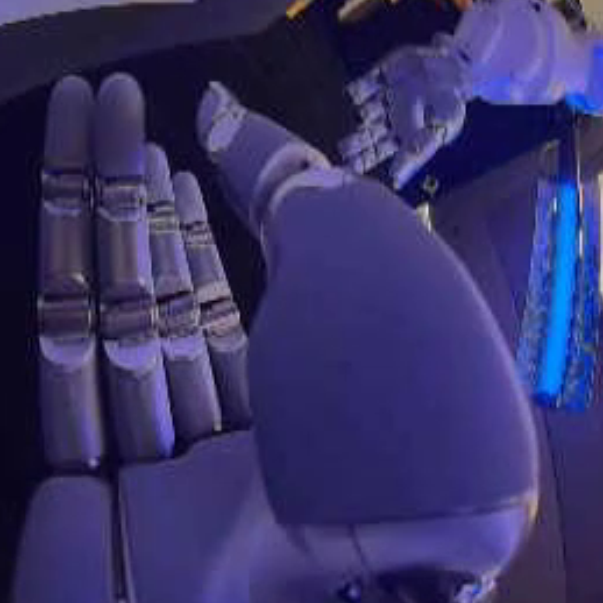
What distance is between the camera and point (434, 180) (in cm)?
261.1

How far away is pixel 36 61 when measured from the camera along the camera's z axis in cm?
17.7

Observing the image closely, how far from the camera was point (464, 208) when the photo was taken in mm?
2341

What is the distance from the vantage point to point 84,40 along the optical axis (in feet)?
0.698

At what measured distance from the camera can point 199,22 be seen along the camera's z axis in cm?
36.8

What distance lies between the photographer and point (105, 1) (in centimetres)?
17.7

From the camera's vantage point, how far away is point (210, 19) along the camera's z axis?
38.8cm

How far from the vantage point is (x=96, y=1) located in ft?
0.553
